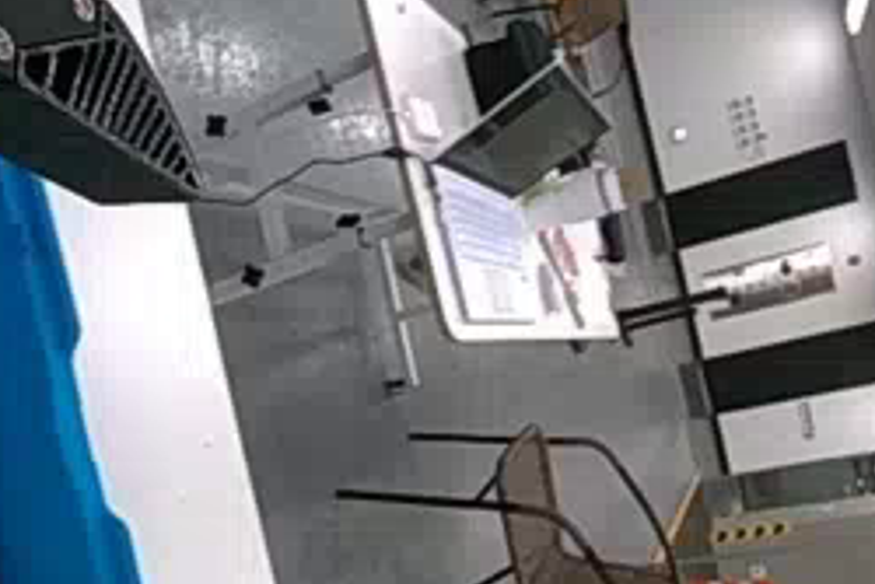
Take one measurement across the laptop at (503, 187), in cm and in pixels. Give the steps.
True span ≈ 35.4 cm
Edges: (462, 301), (549, 65)
Span in the image = √((549 - 462)² + (301 - 65)²) = 252 px
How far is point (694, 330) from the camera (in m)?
9.04
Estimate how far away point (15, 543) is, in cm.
34.0
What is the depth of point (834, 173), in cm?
803.5
